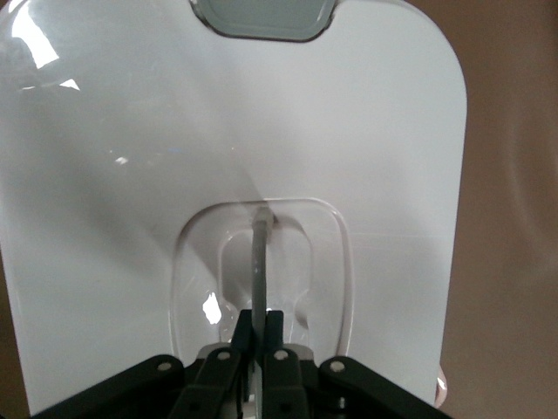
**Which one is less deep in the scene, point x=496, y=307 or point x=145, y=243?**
Point x=145, y=243

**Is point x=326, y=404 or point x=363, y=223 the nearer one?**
Point x=326, y=404

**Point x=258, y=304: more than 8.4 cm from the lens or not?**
Yes

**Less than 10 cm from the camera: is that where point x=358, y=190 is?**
No

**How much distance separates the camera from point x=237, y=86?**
16.8 cm

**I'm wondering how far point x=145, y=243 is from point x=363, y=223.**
12.4 cm

